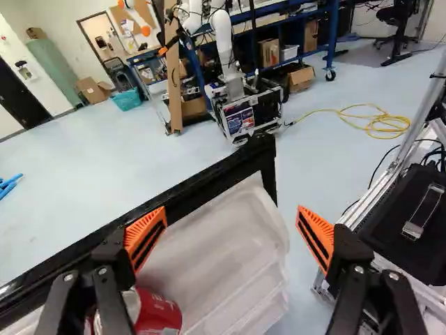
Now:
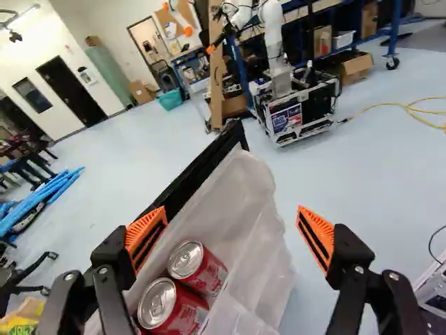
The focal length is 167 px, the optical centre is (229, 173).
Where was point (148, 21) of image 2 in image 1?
[101, 17]
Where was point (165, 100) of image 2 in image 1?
[121, 100]
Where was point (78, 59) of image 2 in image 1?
[16, 52]
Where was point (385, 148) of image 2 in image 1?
[321, 146]
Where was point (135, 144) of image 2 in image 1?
[86, 147]
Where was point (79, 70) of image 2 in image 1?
[17, 65]
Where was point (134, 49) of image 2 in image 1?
[85, 44]
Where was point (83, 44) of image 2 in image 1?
[24, 36]
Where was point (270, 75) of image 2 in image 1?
[223, 80]
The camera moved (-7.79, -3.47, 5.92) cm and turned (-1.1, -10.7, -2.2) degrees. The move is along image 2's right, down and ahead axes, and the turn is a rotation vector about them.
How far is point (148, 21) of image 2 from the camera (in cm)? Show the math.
Same point in image 1: (101, 17)
Lens distortion: too large to triangulate
Estimated depth ≈ 482.1 cm
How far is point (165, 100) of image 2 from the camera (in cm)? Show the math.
Same point in image 1: (121, 100)
Lens distortion: small
Corrected for the turn = (121, 100) rotated by (1.1, 10.7, 2.2) degrees = (163, 100)
Shift in x = 163 − 165 = -2 px, too small to triangulate
Estimated depth ≈ 382.6 cm
